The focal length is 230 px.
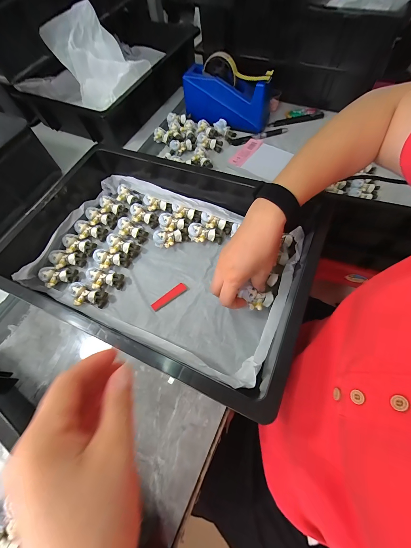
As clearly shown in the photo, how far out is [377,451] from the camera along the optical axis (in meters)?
0.17

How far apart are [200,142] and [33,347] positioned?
520 mm

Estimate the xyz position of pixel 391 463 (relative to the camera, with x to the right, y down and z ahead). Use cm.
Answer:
(12.8, 13.1, 15.7)

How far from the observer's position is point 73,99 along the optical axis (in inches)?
24.73

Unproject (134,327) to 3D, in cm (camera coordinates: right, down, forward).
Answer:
(-10.7, 8.0, 34.2)

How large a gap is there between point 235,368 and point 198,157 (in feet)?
1.43

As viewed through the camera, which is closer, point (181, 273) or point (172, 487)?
point (172, 487)

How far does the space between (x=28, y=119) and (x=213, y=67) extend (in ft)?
1.67

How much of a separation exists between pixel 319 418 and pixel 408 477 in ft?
0.32

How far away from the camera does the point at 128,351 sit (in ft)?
0.84

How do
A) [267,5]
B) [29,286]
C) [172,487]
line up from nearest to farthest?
[172,487]
[29,286]
[267,5]

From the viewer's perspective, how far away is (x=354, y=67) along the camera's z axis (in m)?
0.50

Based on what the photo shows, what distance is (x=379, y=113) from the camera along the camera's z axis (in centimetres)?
24.1

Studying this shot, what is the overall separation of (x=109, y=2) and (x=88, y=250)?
688 millimetres

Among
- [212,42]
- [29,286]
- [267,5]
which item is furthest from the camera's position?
[212,42]

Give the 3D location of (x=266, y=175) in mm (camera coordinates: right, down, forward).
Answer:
(127, -205, 475)

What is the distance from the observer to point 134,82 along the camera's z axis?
0.53m

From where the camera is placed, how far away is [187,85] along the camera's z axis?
51.6 centimetres

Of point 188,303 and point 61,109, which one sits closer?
point 188,303

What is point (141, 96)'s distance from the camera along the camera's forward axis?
56.6cm

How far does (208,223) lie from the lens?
1.385 feet

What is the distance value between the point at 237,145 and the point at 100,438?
570 millimetres

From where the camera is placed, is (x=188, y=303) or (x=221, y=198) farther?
(x=221, y=198)
